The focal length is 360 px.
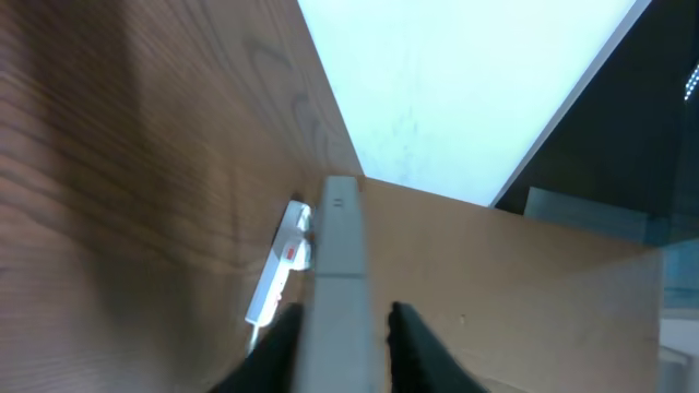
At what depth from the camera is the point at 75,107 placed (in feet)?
0.75

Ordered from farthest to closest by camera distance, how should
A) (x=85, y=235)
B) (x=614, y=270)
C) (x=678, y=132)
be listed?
(x=614, y=270), (x=678, y=132), (x=85, y=235)

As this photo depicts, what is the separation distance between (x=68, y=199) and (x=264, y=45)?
260 mm

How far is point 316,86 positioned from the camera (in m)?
0.57

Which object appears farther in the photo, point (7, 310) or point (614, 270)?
point (614, 270)

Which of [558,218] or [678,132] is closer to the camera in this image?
[678,132]

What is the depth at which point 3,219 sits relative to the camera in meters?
0.21

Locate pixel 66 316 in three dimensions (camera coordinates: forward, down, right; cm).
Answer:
(26.2, 8.9, -21.4)

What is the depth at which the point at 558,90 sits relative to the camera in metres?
0.45

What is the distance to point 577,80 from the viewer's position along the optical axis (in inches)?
16.72

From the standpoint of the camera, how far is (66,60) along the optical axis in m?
0.22

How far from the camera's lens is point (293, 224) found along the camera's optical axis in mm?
578

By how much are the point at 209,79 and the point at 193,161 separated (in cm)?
8.0

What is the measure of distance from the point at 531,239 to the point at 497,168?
284 mm

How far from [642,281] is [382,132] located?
69.4cm

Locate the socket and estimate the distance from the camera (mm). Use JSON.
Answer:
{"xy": [286, 250], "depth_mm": 548}

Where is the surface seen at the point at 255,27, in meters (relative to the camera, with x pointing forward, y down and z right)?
(0.380, -0.182, -0.105)

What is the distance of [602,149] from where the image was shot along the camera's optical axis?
0.67m
